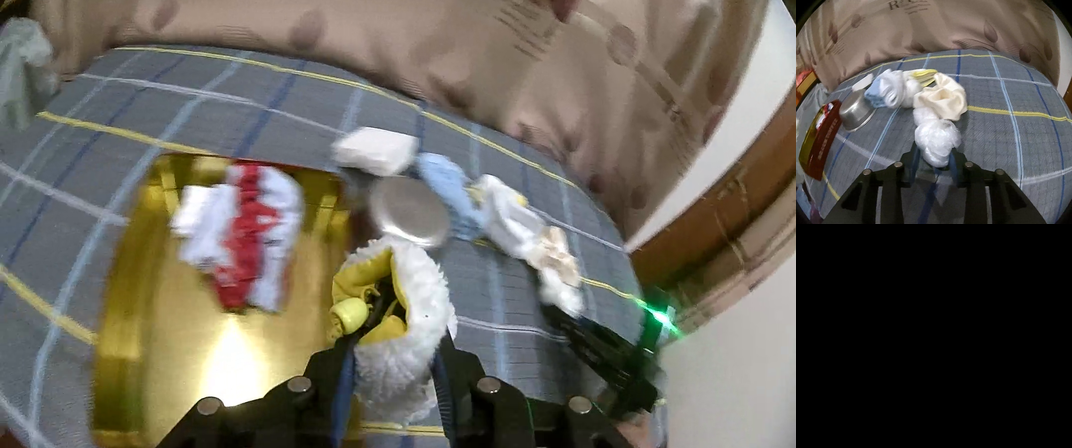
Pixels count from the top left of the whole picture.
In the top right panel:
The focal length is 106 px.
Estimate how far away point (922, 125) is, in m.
0.115
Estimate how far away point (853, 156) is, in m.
0.140
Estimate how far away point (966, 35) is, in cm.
27.4
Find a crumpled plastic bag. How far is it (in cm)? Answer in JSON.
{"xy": [936, 139], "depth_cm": 10.2}
